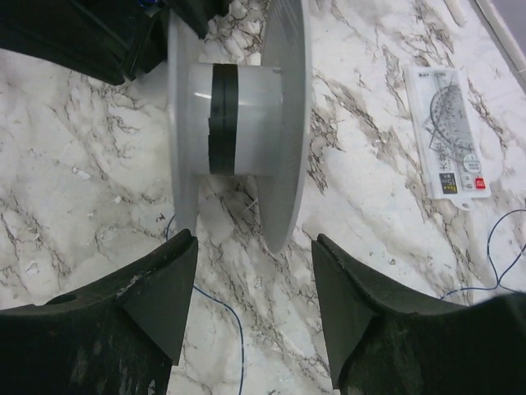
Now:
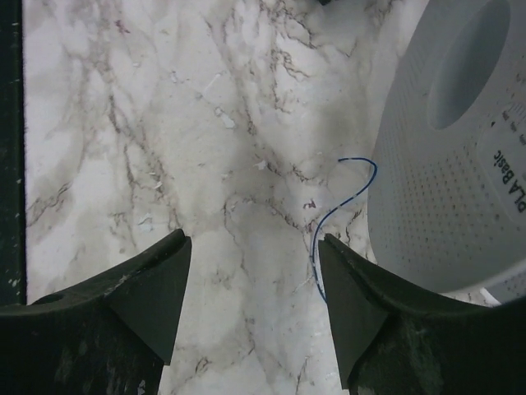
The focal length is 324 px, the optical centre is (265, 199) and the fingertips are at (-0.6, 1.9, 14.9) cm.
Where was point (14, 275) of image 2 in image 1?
out of view
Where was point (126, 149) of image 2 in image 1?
[2, 216]
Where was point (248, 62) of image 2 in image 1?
[90, 129]
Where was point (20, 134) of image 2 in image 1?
out of view
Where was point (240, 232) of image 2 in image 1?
[112, 252]
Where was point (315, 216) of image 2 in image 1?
[166, 225]
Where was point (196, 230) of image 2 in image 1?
[76, 261]
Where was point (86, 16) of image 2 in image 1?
out of view
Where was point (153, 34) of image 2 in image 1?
[7, 125]
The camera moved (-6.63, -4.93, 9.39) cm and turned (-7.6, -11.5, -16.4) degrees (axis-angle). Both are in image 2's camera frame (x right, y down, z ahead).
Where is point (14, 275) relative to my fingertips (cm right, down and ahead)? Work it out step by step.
In image 1: out of view, so can't triangulate
Depth ≈ 23.1 cm
Right of the camera ≈ -18.2 cm
Down from the camera ≈ 5.5 cm
Offset = (right, down, depth) − fingertips = (-18.2, 5.5, 23.1) − (-0.6, 1.9, 14.9) = (-17.6, 3.6, 8.2) cm
Between the fingers? no
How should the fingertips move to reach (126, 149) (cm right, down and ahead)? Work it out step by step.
In image 1: (2, 216)
Lens distortion: small
Corrected for the turn = (2, 216) rotated by (7.6, 11.5, 16.4) degrees = (103, 116)
Disparity in y = 116 − 149 = -33 px
Pixels from centre = 116 − 199 = -83 px
Depth = (focal length × move down − pixels from centre × move ahead) ÷ disparity = (324 × (-4.93) − (-83) × 9.39) ÷ (-33) = (-1597.32 − (-779.37)) ÷ (-33) = -817.95 ÷ (-33) = 24.8 cm
Right of the camera = (x − centre x) × depth ÷ focal length = (126 − 265) × 24.8 ÷ 324 = -10.6 cm
Down from the camera = (y − centre y) × depth ÷ focal length = (149 − 199) × 24.8 ÷ 324 = -3.8 cm
Offset = (right, down, depth) − fingertips = (-10.6, -3.8, 24.8) − (-0.6, 1.9, 14.9) = (-10.0, -5.7, 9.9) cm
Between the fingers? no
